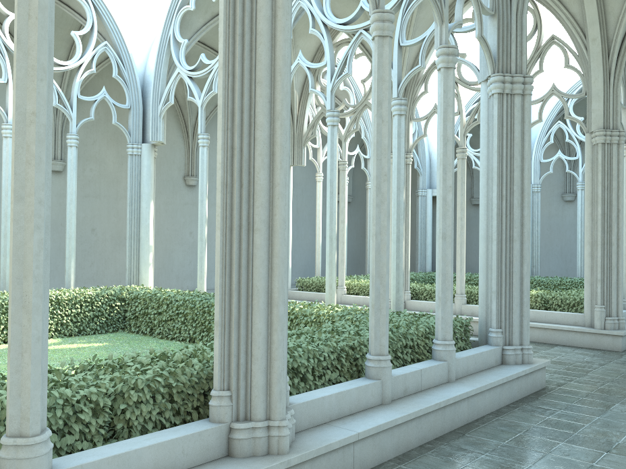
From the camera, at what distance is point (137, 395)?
401 cm

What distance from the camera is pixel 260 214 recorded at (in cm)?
422

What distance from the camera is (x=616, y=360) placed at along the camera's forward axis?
10.0m

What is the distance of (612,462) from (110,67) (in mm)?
16460

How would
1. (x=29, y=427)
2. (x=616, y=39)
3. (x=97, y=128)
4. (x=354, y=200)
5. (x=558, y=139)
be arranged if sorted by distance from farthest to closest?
(x=354, y=200) > (x=558, y=139) > (x=97, y=128) > (x=616, y=39) > (x=29, y=427)

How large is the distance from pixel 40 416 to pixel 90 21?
11.3 metres

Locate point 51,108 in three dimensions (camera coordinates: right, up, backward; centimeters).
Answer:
(-144, 69, -326)

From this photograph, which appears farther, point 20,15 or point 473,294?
point 473,294

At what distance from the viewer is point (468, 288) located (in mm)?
13723

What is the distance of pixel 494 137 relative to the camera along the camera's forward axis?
7742 mm

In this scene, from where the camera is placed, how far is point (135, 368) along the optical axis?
4.43 m

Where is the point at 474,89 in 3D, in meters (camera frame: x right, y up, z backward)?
(3.54, 3.19, -13.22)

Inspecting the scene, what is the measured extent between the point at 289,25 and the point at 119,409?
116 inches

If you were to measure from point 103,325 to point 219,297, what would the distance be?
27.0 ft

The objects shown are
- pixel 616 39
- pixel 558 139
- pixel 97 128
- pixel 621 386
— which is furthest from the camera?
pixel 558 139

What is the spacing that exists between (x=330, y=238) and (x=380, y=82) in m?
4.40

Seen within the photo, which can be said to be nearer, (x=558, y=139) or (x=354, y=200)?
(x=558, y=139)

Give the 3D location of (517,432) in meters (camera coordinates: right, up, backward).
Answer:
(2.02, -1.97, -5.95)

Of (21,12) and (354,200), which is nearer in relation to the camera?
(21,12)

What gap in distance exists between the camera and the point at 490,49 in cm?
768

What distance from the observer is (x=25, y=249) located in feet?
10.2

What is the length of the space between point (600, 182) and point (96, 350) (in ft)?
31.0

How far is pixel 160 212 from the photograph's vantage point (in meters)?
18.8
